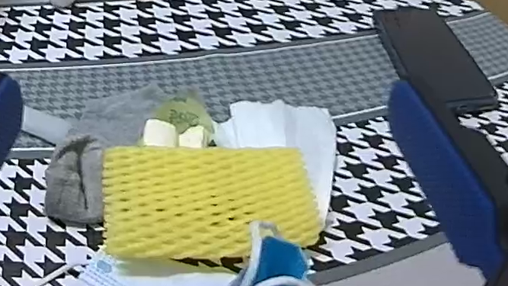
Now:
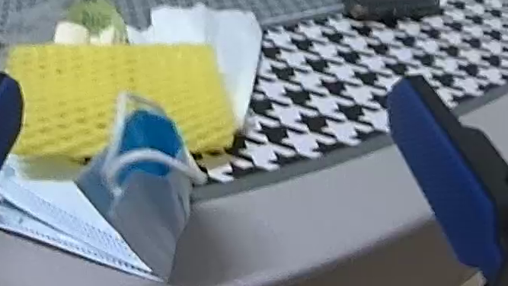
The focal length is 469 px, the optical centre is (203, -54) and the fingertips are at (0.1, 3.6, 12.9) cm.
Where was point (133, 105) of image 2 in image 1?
[262, 233]
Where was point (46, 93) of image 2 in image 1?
[146, 198]
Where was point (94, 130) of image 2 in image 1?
[194, 233]
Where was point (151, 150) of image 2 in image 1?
[287, 277]
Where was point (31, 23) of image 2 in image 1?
[112, 112]
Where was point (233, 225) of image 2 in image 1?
out of view
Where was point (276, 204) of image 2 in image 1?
out of view
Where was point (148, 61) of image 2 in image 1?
[242, 166]
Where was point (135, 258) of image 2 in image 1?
out of view
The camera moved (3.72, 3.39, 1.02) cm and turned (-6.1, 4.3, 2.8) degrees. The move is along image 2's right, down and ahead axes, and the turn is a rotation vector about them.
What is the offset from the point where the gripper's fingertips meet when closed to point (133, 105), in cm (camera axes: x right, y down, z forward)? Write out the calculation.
In image 1: (262, 233)
Lens distortion: too large to triangulate
Estimated depth ~ 14.1 cm
Right of the camera ~ -2.2 cm
Down from the camera ~ 5.0 cm
Offset = (right, down, depth) - fingertips = (-2.2, 5.0, 14.1) - (0.1, 3.6, 12.9) = (-2.3, 1.4, 1.2) cm
If I closed now, would that point be between the fingertips? maybe
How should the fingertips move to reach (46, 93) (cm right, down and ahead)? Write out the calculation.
In image 1: (146, 198)
Lens distortion: too large to triangulate
Estimated depth ~ 21.0 cm
Right of the camera ~ -7.6 cm
Down from the camera ~ 7.1 cm
Offset = (right, down, depth) - fingertips = (-7.6, 7.1, 21.0) - (0.1, 3.6, 12.9) = (-7.7, 3.5, 8.1) cm
If I closed now, would that point be between the fingertips? no
